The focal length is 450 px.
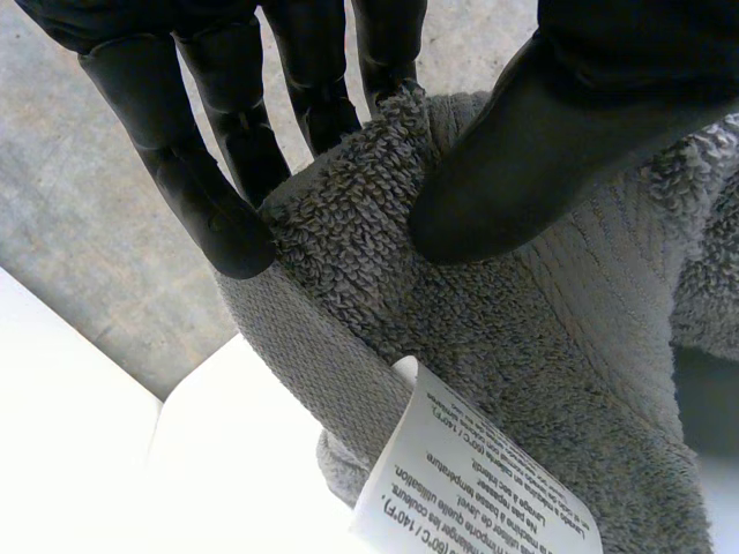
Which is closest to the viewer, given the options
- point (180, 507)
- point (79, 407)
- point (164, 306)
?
point (180, 507)

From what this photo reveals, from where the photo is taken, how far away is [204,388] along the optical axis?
64.2 cm

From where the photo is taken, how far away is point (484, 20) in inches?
28.73

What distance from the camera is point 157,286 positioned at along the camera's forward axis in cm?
69.3

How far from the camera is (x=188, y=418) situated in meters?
0.596

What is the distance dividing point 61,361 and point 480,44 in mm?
782

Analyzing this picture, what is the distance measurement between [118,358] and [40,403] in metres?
0.194

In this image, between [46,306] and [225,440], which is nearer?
[225,440]

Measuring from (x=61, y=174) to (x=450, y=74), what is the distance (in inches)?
23.64

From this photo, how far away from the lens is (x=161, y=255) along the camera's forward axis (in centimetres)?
68.3

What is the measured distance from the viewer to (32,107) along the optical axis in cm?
59.1

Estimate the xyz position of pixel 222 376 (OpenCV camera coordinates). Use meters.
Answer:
(-0.208, 0.135, 0.636)

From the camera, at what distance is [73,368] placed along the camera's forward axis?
60.0cm

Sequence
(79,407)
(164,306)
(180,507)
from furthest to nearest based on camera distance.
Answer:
(164,306) > (79,407) > (180,507)

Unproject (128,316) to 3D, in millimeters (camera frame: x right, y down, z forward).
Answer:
(-372, 55, 693)

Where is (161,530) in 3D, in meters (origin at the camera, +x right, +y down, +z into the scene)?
(-0.202, 0.241, 0.432)

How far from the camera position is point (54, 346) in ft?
1.977

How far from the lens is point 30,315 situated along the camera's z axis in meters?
0.613

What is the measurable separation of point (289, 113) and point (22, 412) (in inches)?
19.96

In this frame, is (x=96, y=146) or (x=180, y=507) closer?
(x=180, y=507)

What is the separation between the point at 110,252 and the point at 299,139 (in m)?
0.327

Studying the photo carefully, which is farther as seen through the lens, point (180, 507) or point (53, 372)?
point (53, 372)

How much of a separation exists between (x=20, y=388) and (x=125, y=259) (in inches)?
9.01
